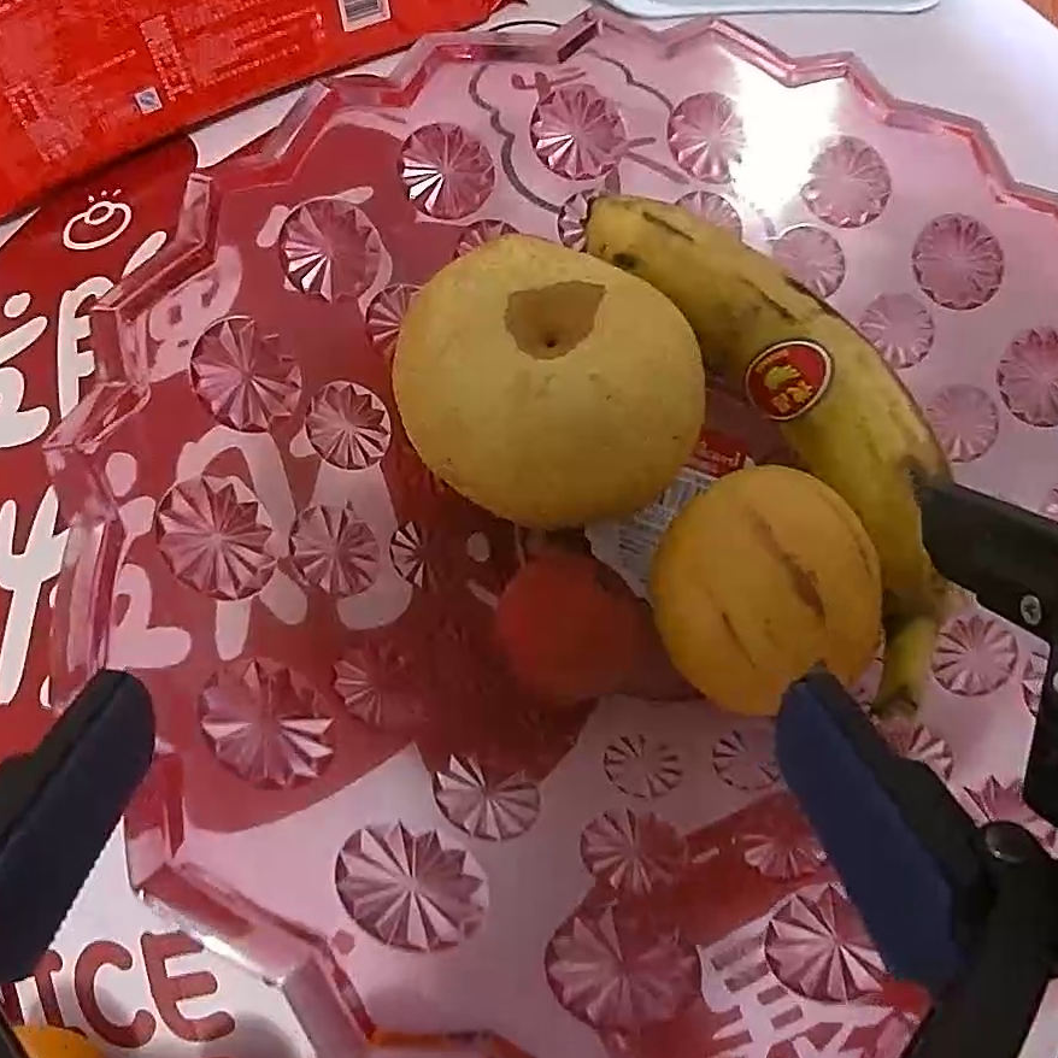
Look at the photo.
Estimate how far from the lens the yellow pear at 545,375 is. Round it. Use a full sentence.
The camera is separated from the yellow pear at 545,375 by 15 cm.
Would you say the yellow pear at 545,375 is wider than 14 cm? Answer yes or no.
no
The small yellow striped fruit at 763,604 to the spotted banana at 811,375, how far? Round it. Use a full sentence.
The straight-line distance between the small yellow striped fruit at 763,604 and the spotted banana at 811,375 is 6 cm.
Farther one, the pink scalloped plastic fruit tray at 1050,231 or the small yellow striped fruit at 763,604? Use a full sentence.
Of the pink scalloped plastic fruit tray at 1050,231 and the small yellow striped fruit at 763,604, the one farther from the camera is the pink scalloped plastic fruit tray.
